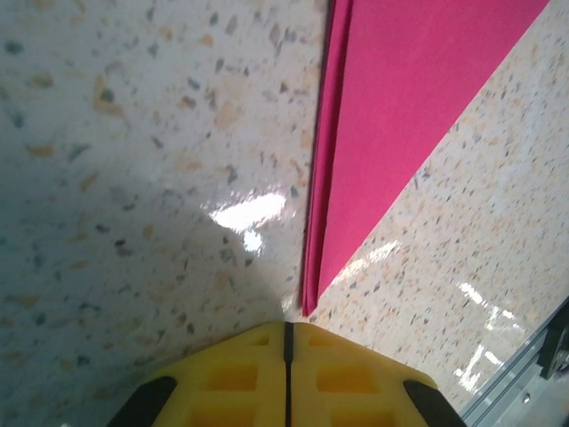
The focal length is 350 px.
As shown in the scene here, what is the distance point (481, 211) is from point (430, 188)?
0.044 m

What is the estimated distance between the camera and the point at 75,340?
0.203 ft

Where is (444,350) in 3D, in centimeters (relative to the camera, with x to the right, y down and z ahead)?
(7.9, 6.8, 16.9)

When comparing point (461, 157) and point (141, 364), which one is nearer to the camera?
point (141, 364)

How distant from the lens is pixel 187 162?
63mm

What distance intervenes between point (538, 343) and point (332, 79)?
1.068 ft

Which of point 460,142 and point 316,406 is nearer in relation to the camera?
point 316,406

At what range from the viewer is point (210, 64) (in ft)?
0.197

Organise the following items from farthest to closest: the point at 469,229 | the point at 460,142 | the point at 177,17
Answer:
the point at 469,229 → the point at 460,142 → the point at 177,17

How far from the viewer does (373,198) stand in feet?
0.317

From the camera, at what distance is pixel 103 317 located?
0.064m

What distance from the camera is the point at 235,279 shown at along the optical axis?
79 millimetres

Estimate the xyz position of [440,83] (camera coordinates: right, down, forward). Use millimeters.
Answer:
(45, -37, 98)

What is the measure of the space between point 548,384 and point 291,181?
0.425 metres

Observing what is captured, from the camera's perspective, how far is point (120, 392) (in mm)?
71

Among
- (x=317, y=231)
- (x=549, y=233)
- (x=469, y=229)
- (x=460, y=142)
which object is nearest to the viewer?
(x=317, y=231)

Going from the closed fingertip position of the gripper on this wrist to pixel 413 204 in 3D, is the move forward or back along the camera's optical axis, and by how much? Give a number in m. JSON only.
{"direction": "forward", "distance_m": 0.018}

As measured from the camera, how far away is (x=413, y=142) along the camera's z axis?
100 millimetres

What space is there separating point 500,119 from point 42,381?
6.06 inches

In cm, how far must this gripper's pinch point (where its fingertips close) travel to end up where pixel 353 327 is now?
3.0

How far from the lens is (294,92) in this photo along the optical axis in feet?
0.235

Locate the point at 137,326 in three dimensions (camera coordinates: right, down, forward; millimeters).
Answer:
(-29, 23, 68)

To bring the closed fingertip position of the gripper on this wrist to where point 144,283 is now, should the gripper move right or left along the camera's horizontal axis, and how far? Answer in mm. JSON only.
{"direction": "left", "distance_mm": 28}

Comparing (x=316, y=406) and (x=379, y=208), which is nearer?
(x=316, y=406)

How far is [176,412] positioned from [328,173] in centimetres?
5.8

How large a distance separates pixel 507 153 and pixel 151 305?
0.143 m

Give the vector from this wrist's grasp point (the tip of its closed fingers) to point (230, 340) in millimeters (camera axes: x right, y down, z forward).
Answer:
(-13, -5, -15)
